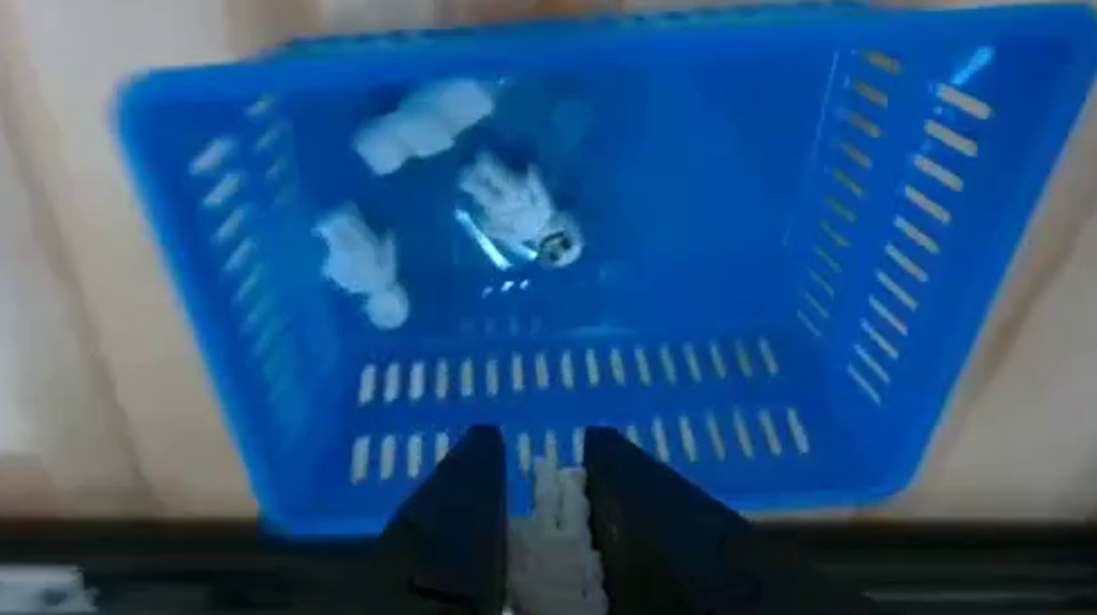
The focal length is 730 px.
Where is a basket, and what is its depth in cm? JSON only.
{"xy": [791, 154], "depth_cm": 17.5}
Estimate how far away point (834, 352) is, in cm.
18.1
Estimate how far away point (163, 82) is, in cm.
10.8
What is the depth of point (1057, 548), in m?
0.273
